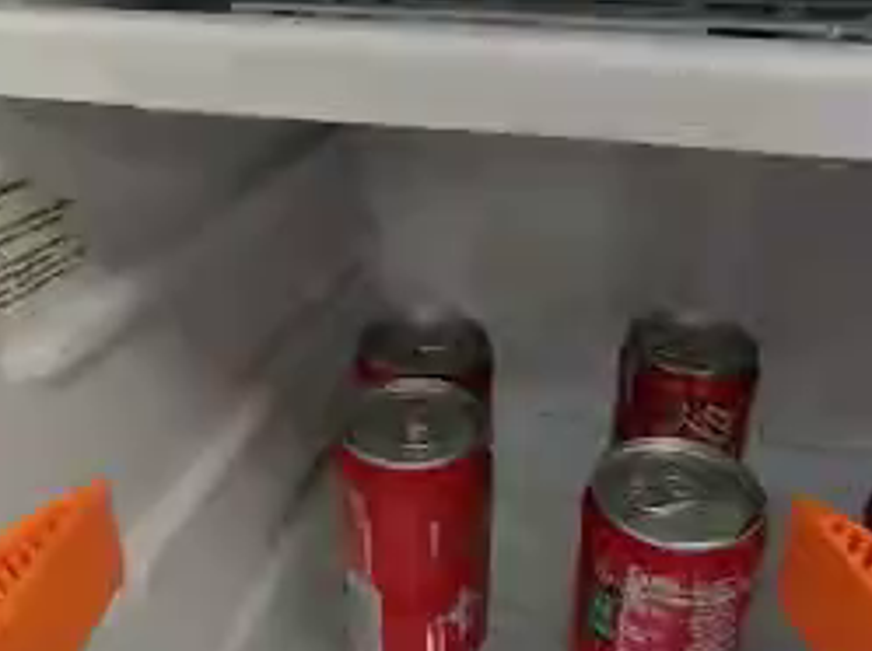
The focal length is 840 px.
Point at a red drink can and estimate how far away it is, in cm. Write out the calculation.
Pixel: (432, 341)
Endpoints: (361, 339), (492, 362)
Apparent size = √((492 - 361)² + (362 - 339)²) = 133 px
Actual size ≈ 5.5 cm
Depth = focal length · actual size / apparent size = 840 · 5.5 / 133 = 34.7 cm
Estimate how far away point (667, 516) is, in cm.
25.5
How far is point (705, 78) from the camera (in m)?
0.140
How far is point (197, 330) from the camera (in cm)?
29.2
